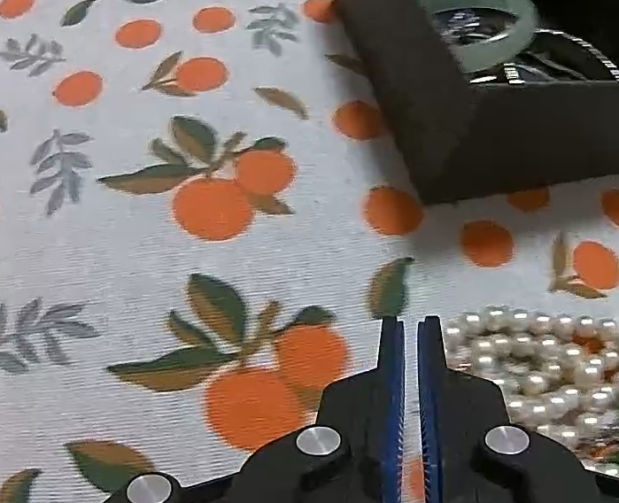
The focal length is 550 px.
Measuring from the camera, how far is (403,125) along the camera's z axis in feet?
0.624

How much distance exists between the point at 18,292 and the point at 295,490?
12.3 cm

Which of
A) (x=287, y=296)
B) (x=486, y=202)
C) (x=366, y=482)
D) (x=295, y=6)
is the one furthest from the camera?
(x=295, y=6)

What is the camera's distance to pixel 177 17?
0.230m

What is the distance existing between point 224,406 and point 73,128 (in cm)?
11.9

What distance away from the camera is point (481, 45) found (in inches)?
7.15

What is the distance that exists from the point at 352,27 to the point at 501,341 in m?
0.146

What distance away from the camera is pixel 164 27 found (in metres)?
0.226

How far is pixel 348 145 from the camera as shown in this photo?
198mm

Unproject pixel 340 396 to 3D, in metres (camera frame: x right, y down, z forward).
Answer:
(0.005, 0.026, 0.096)

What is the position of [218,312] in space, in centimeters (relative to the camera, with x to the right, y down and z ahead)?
(-2.7, 1.8, 16.0)

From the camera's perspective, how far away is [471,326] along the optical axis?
0.537 feet

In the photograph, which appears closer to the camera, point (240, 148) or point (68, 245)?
point (68, 245)

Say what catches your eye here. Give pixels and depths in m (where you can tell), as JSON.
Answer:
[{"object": "bed", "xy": [14, 145], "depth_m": 0.185}, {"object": "green jade bangle", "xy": [481, 14]}, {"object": "black open box", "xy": [581, 119], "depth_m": 0.159}]

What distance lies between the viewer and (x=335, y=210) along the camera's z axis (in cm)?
18.2

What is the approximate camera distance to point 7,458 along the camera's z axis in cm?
13.0

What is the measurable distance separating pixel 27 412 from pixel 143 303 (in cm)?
4.9

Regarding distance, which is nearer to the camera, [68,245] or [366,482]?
[366,482]
